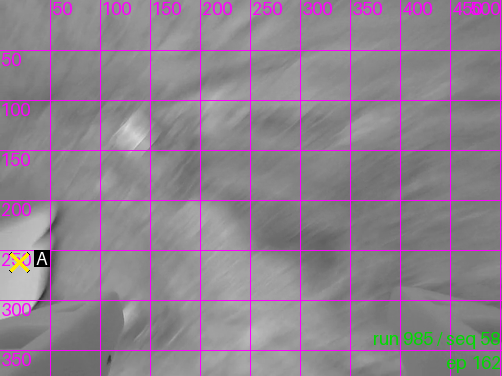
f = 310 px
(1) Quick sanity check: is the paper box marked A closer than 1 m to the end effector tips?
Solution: yes
